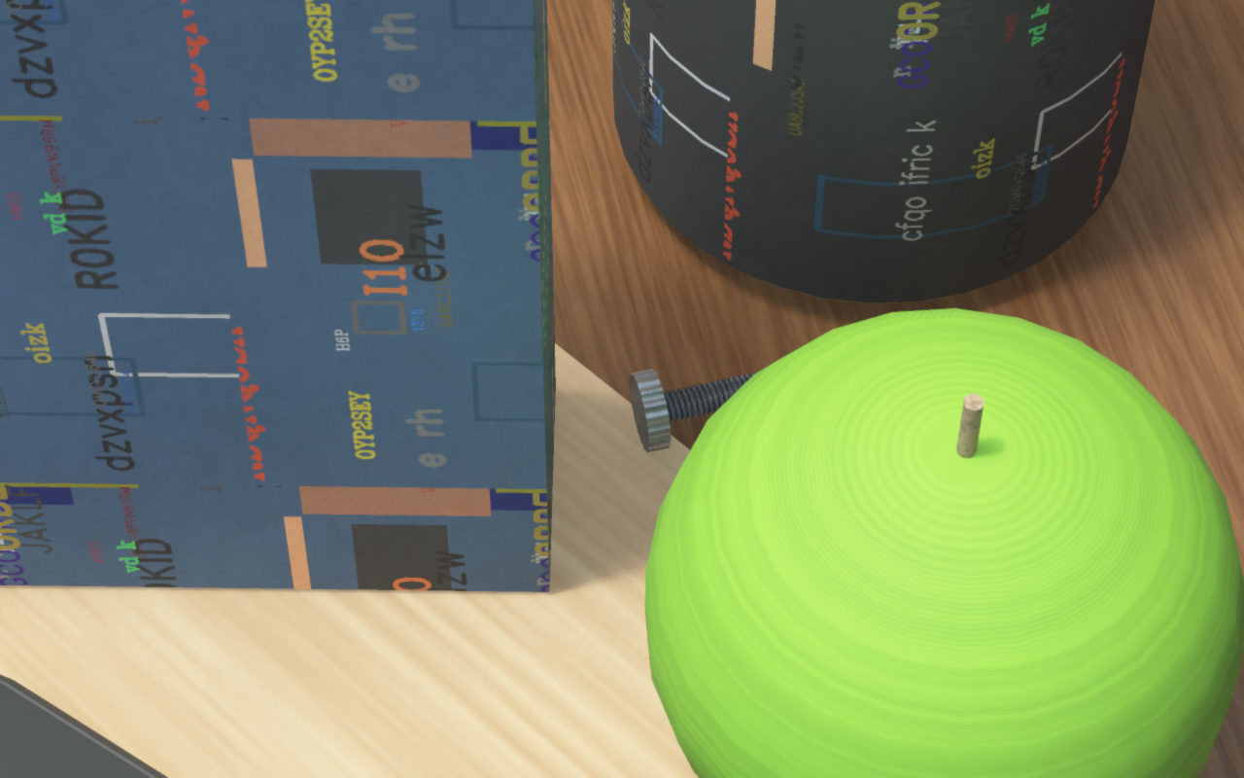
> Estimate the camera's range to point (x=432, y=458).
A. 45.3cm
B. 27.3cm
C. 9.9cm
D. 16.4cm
A. 45.3cm
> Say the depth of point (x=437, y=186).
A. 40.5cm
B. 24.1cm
A. 40.5cm
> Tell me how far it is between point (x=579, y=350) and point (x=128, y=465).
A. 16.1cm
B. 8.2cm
B. 8.2cm
